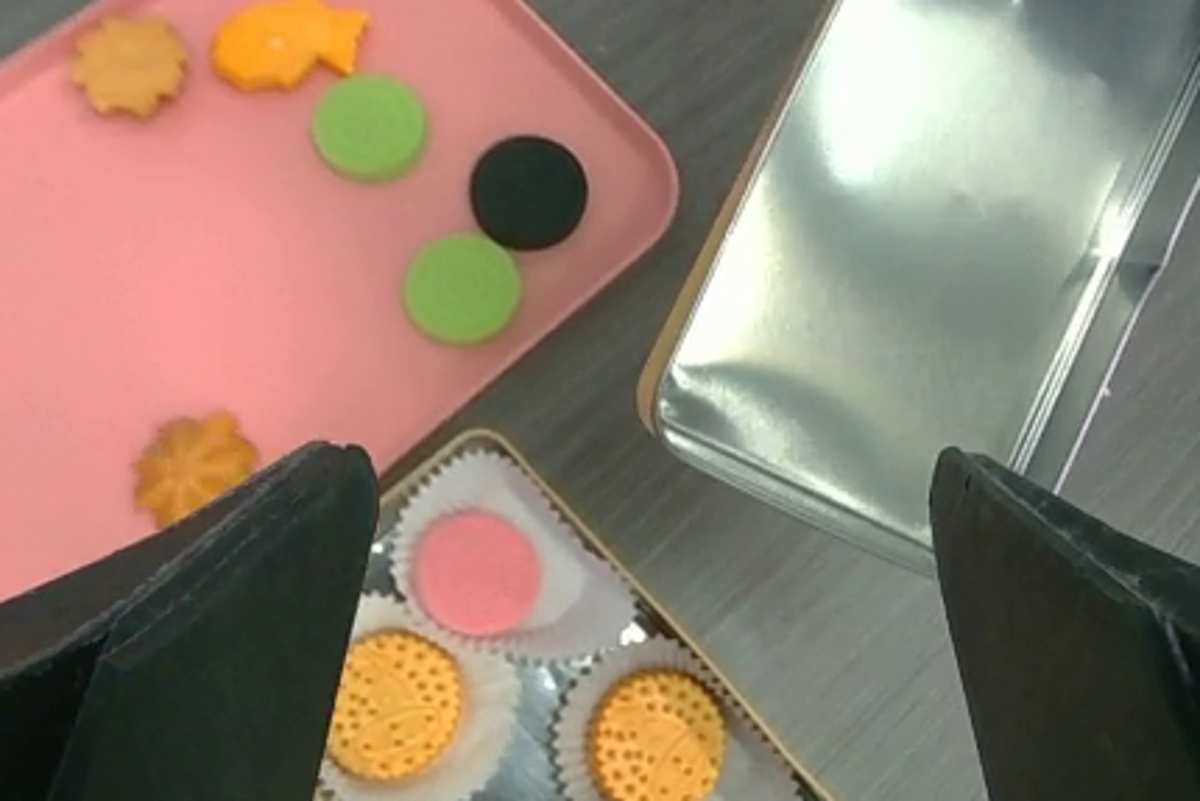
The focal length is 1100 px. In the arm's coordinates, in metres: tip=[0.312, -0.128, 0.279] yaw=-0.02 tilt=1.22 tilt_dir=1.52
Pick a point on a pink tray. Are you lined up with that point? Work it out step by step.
Pink tray: pixel (34, 280)
Spot straight below the gripper: (587, 623)
Error right in the picture ≈ -0.209 m
Error up in the picture ≈ 0.124 m
Picture right, in the arm's axes = (cos(yaw), sin(yaw)) = (cos(-0.02), sin(-0.02)) = (1.000, -0.020)
Picture up, in the arm's axes = (-sin(yaw), cos(yaw)) = (0.020, 1.000)
Move = error right × picture right + error up × picture up = -0.209 × (1.000, -0.020) + 0.124 × (0.020, 1.000) = (-0.207, 0.128) m
Goal = tip + move = (0.312, -0.128) + (-0.207, 0.128) = (0.105, 0.000) m
Length of the move = √((-0.207)² + 0.128²) = 0.243 m
Lined up (within 0.02 m)? 0.243 ≥ 0.02, so no
